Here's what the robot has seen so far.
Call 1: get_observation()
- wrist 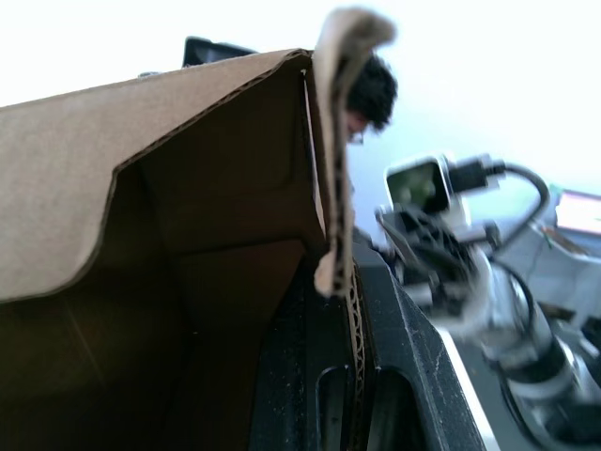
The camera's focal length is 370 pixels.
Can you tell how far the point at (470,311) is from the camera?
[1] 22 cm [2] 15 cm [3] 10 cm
1

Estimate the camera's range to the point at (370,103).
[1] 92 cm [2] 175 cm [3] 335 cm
1

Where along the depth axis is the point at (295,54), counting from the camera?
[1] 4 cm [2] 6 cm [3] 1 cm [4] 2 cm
2

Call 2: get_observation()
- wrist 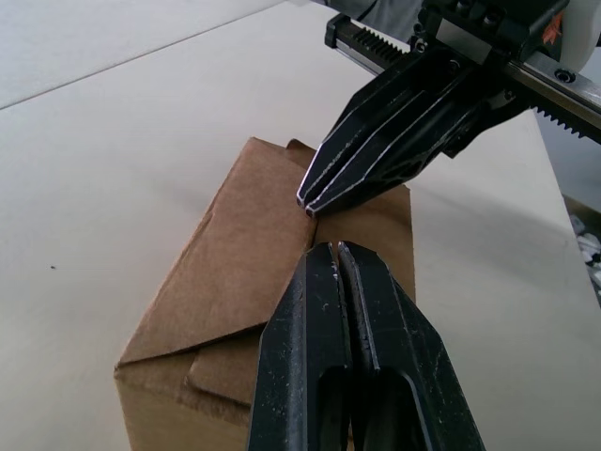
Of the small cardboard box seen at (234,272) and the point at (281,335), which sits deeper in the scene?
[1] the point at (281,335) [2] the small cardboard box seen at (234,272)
2

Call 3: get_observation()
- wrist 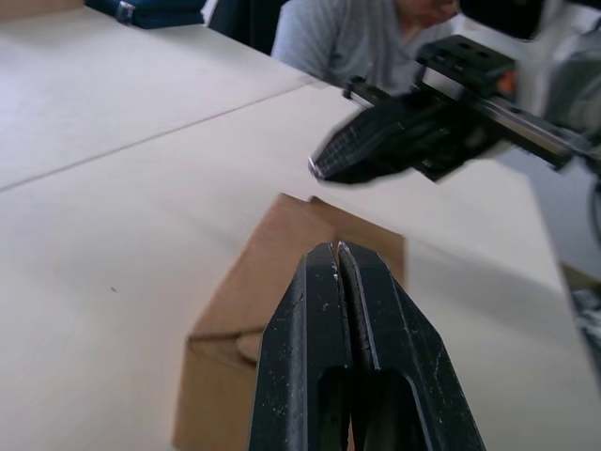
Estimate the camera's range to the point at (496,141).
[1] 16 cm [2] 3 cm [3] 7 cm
1

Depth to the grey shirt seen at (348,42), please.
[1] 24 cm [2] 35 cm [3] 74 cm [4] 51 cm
3

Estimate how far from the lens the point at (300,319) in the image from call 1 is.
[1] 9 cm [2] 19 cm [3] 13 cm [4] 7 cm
4

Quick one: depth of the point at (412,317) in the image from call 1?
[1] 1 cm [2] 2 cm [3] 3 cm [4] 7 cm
4

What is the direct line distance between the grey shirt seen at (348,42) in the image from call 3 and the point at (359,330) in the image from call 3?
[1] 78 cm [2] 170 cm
1

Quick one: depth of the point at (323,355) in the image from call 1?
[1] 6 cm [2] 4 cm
1

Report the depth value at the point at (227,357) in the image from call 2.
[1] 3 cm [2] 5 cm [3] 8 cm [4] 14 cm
3

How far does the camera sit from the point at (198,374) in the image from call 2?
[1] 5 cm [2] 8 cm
2

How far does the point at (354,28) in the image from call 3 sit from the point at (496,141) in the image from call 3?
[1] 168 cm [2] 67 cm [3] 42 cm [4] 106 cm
2

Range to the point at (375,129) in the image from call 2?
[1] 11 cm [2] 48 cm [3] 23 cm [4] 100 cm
1

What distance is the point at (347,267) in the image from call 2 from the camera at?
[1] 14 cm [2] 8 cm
2

